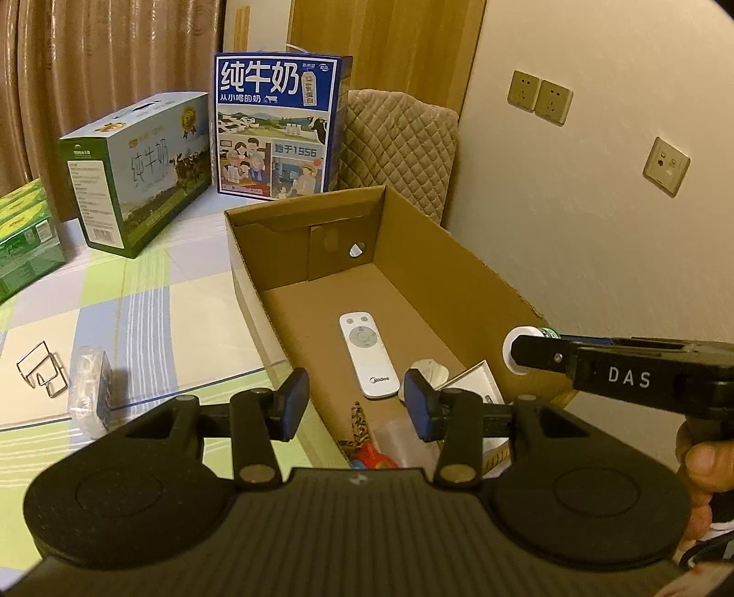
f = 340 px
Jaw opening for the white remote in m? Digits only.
0.041

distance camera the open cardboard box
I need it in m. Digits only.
0.362

